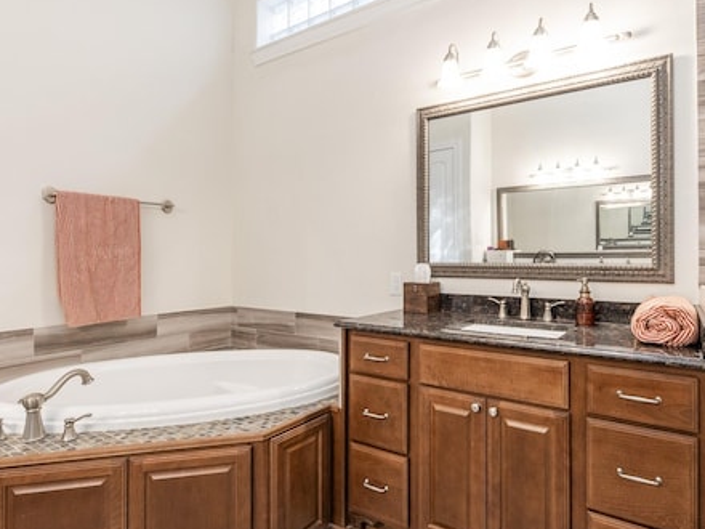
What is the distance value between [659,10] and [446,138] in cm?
107

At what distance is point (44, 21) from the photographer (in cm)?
263

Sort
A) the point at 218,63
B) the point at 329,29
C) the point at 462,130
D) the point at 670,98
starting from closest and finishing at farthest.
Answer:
the point at 670,98 < the point at 462,130 < the point at 329,29 < the point at 218,63

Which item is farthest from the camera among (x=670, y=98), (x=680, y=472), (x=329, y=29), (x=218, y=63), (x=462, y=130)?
(x=218, y=63)

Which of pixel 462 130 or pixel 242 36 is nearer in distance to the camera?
pixel 462 130

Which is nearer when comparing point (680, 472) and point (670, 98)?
point (680, 472)

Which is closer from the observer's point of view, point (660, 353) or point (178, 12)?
point (660, 353)

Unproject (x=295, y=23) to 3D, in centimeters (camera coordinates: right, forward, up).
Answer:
(-37, 321, 166)

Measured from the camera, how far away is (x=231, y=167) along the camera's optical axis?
11.5 feet

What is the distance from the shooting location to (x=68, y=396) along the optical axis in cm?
253

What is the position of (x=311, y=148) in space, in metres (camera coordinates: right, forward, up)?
(-0.25, 3.00, 0.75)

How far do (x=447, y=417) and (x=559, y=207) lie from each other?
42.0 inches

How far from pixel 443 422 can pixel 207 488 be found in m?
0.91

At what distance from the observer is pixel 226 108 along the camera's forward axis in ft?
11.3

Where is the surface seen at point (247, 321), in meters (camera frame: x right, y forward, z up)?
(-0.72, 3.40, -0.40)

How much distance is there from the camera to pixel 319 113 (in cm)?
295

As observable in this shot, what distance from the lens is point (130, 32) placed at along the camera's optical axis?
2959mm

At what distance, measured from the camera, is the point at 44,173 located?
2634 millimetres

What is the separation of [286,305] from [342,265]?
0.56 m

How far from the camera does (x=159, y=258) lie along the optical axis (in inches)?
123

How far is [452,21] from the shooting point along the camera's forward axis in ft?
7.74

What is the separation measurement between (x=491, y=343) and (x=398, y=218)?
3.68 feet

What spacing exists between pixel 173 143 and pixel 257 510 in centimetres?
232
